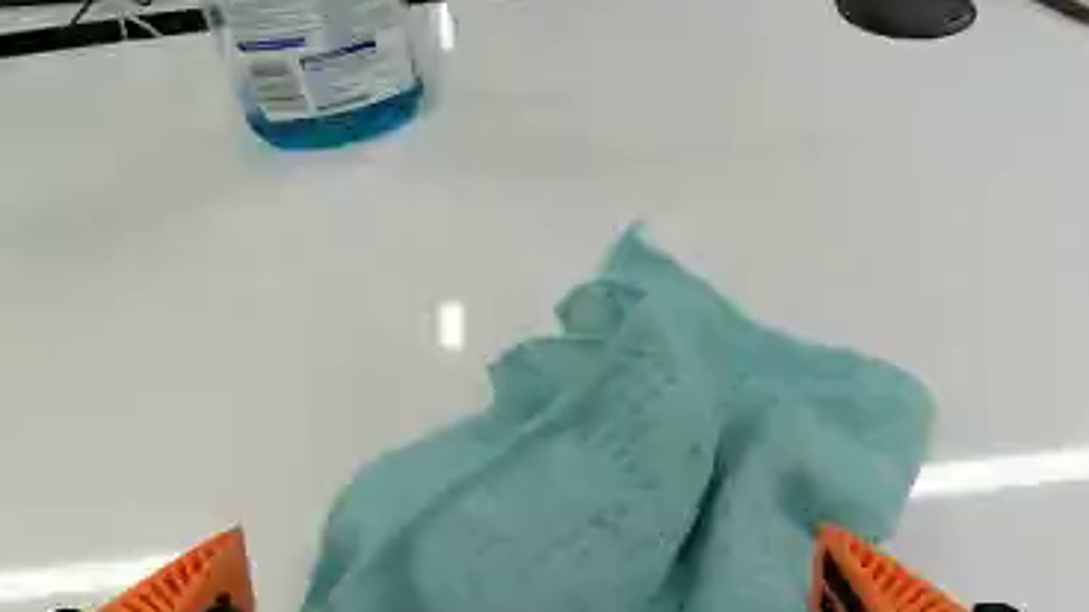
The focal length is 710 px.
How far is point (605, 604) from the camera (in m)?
0.206
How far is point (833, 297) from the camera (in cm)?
33.3
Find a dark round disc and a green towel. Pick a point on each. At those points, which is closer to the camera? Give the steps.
Dark round disc: pixel (912, 10), depth: about 48.1 cm
Green towel: pixel (563, 586), depth: about 20.9 cm
Compare the depths: 20.9 < 48.1
Closer: green towel
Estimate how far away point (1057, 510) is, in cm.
26.2
